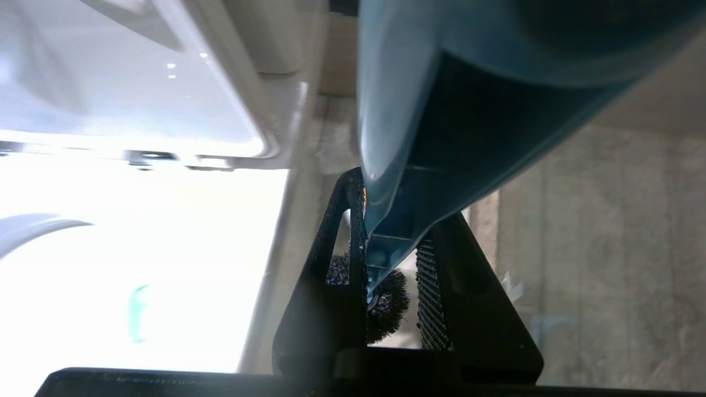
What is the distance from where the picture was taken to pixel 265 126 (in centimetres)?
27.8

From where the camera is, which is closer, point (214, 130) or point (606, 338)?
point (214, 130)

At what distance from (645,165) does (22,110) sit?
98.4 cm

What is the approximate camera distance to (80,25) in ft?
0.603

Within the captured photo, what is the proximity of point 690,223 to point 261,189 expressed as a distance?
2.700ft

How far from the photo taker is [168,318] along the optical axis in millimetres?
406

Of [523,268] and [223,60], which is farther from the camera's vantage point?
[523,268]

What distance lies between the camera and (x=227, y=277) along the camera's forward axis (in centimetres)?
31.3

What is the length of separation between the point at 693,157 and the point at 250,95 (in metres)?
0.929

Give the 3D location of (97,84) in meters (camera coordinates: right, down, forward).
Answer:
(-0.168, -0.077, 0.230)

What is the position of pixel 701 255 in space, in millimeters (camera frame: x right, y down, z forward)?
(654, 102, 653)

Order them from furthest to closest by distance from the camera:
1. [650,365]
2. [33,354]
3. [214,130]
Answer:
[650,365] > [33,354] > [214,130]

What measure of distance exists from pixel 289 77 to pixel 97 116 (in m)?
0.176

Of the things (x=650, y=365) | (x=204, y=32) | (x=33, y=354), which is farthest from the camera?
(x=650, y=365)

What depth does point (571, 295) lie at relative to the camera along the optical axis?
0.641 metres

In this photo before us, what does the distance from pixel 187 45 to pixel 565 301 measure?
2.321 feet

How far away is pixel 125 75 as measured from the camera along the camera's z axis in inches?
8.66

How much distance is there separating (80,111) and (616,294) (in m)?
0.817

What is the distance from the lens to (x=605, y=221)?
691 millimetres

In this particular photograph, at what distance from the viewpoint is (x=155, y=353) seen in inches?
16.14

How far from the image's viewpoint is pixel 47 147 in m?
0.322

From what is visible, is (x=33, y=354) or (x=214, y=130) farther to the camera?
(x=33, y=354)

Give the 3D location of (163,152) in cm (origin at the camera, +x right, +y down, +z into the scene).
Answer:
(-16.6, -4.2, 30.7)
